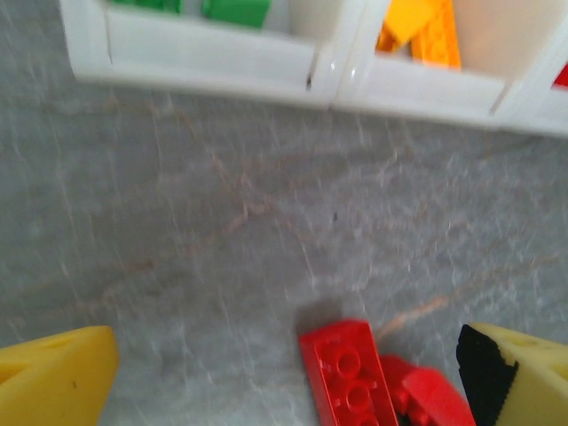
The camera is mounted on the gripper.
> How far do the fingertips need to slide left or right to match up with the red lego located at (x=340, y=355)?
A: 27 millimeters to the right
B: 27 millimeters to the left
A
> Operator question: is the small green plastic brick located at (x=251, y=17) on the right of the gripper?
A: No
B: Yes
A
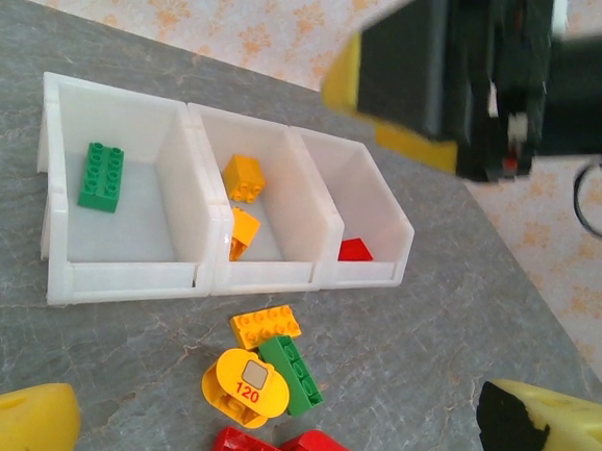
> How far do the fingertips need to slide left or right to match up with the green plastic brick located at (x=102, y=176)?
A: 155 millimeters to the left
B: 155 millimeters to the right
A
